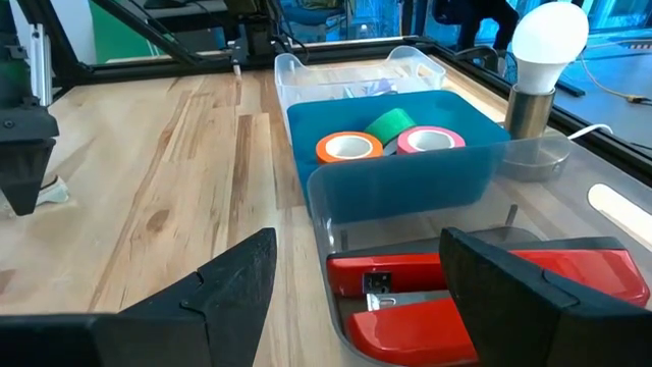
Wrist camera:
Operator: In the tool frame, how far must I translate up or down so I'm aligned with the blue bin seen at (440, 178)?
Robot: 0.036 metres down.
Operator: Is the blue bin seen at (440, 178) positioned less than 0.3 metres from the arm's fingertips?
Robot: Yes.
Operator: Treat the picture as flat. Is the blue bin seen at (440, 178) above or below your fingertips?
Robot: Above.
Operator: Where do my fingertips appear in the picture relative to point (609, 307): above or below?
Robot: Above.
